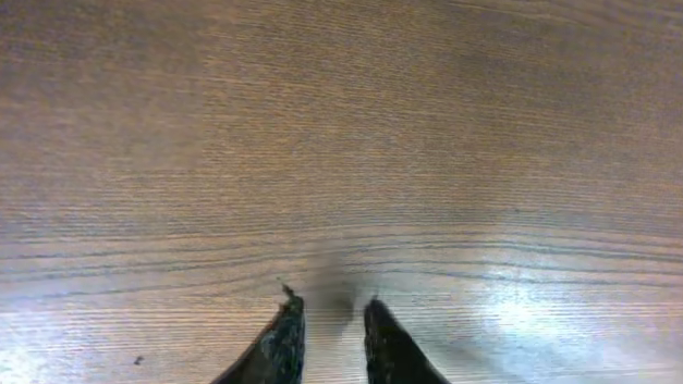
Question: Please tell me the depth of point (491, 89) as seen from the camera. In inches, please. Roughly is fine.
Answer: 8 inches.

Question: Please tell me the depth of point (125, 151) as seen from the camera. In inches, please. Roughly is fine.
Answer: 7 inches.

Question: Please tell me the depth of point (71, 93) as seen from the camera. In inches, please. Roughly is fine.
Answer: 7 inches.

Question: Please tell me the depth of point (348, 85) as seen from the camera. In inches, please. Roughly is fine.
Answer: 8 inches.

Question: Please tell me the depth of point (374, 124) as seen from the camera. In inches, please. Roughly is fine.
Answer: 8 inches.

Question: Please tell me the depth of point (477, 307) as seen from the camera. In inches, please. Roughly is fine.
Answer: 9 inches.

